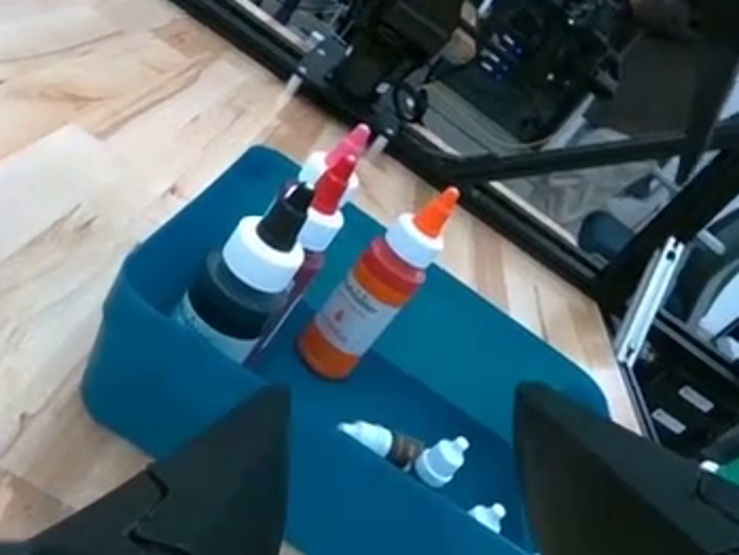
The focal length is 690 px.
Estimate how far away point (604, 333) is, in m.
0.728
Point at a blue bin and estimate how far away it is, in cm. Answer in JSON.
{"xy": [386, 528], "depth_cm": 26.5}
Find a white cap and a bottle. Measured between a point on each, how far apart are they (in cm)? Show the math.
White cap: pixel (259, 263), depth ~ 24.6 cm
Bottle: pixel (386, 278), depth ~ 34.2 cm
Difference in the image plane ~ 5.1 cm
Depth difference = 34.2 - 24.6 = 9.6 cm
Total distance = sqrt(difference in the image plane**2 + depth difference**2) = sqrt(5.1**2 + 9.6**2) = 10.9 cm
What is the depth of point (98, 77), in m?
0.487
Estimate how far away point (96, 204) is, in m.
0.377
